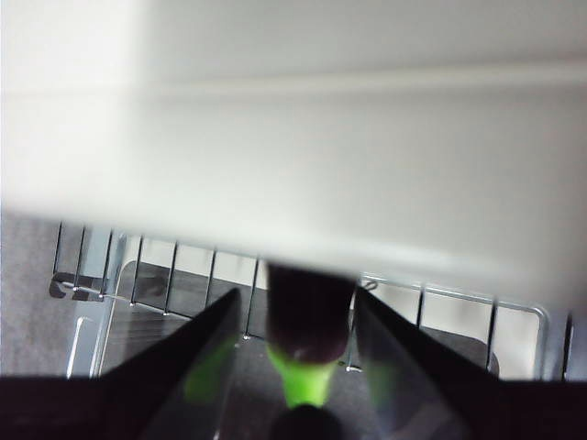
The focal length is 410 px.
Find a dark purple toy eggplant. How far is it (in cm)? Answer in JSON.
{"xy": [307, 316], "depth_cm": 14.0}
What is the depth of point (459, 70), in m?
0.086
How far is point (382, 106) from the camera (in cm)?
9.2
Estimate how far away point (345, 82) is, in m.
0.093
